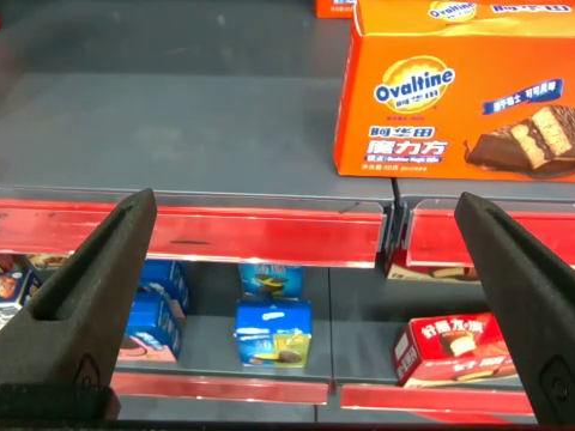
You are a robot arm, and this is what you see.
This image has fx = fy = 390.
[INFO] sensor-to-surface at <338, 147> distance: 233 mm
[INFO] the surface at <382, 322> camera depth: 568 mm
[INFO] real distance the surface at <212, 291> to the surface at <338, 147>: 414 mm
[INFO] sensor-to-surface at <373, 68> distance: 186 mm
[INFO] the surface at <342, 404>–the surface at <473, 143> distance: 443 mm
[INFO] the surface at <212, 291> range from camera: 589 mm
